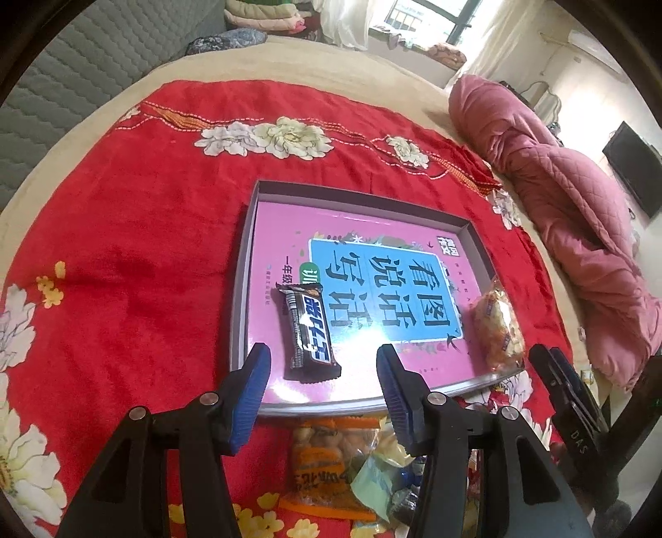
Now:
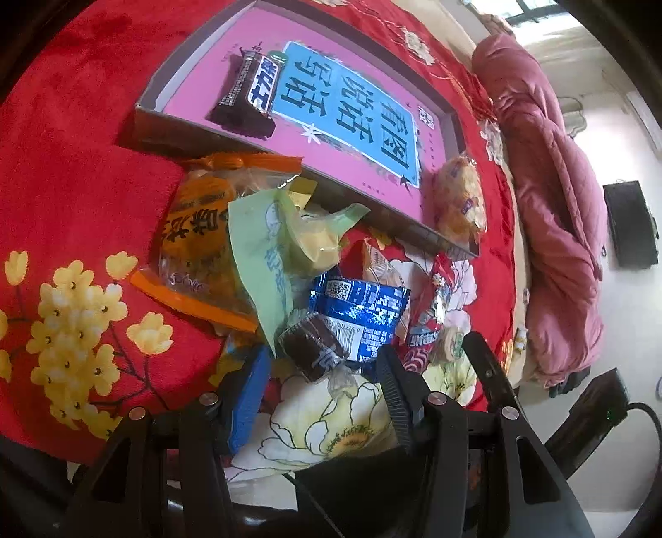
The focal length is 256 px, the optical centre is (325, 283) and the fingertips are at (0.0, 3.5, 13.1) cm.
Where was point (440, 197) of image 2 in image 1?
[482, 335]
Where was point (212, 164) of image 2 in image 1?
[310, 427]
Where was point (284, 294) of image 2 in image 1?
[386, 486]
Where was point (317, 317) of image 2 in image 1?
[410, 495]
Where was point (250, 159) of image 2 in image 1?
[339, 422]
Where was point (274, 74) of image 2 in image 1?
[320, 311]
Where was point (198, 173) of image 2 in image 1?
[302, 433]
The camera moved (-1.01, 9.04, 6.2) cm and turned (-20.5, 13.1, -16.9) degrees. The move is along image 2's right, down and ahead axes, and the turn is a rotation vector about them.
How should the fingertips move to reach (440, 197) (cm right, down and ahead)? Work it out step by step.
Match in image 1: (482, 335)
Lens distortion: too large to triangulate
Depth by eye: about 22.8 cm
Right of the camera: about 11.5 cm
Down from the camera: about -8.7 cm
Offset = (right, down, depth) - fingertips = (11.5, -8.7, 22.8) - (0.0, 3.5, 13.1) = (11.5, -12.2, 9.7) cm
Would closing now pinch that exact spot? no
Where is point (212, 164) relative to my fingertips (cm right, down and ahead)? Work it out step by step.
Match in image 1: (310, 427)
Lens distortion: too large to triangulate
Depth by eye: about 11.4 cm
Right of the camera: about -6.0 cm
Down from the camera: about -6.2 cm
Offset = (right, down, depth) - fingertips = (-6.0, -6.2, 11.4) - (0.0, 3.5, 13.1) = (-6.0, -9.7, -1.7) cm
Would closing now pinch that exact spot? no
